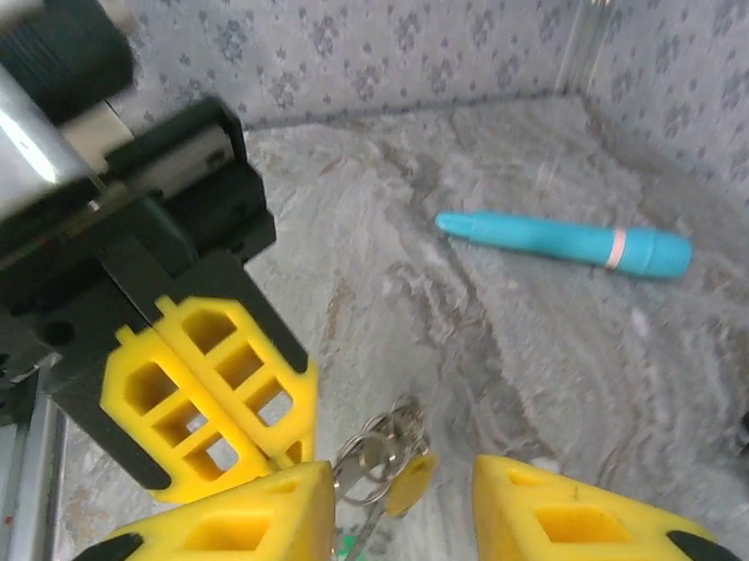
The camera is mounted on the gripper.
distance from camera to the turquoise pen: 440 millimeters
the turquoise pen sideways correction: 215 millimeters to the right
